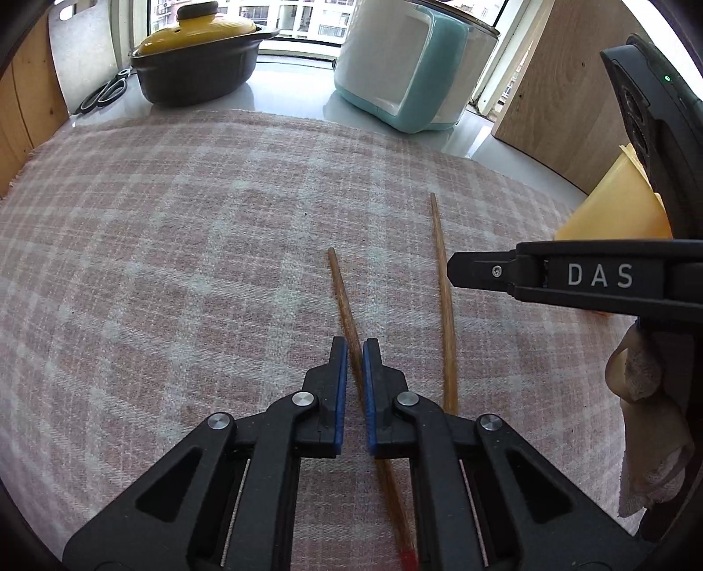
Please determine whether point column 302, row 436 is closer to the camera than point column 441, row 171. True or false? true
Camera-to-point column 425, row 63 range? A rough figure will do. 0.16 m
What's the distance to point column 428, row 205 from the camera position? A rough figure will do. 0.20 m
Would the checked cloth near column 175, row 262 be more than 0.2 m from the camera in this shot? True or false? false
